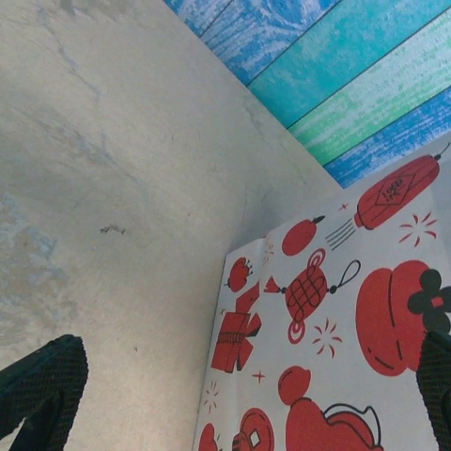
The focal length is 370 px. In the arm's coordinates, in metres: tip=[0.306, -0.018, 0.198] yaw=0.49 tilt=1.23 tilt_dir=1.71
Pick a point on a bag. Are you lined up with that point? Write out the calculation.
Bag: at (370, 310)
Where the gripper would land if lowered straight down: (21, 421)
Gap right in the picture ≈ 0.115 m
Gap up in the picture ≈ 0.051 m
Picture right, in the arm's axes = (cos(yaw), sin(yaw)) = (cos(0.49), sin(0.49)) = (0.882, 0.471)
Picture up, in the arm's axes = (-sin(yaw), cos(yaw)) = (-0.471, 0.882)
Move = gap right × picture right + gap up × picture up = 0.115 × (0.882, 0.471) + 0.051 × (-0.471, 0.882) = (0.077, 0.099) m
New position = tip + move = (0.306, -0.018) + (0.077, 0.099) = (0.383, 0.081) m
Length of the move = √(0.077² + 0.099²) = 0.125 m
Lined up (within 0.02 m)? 0.125 ≥ 0.02, so no
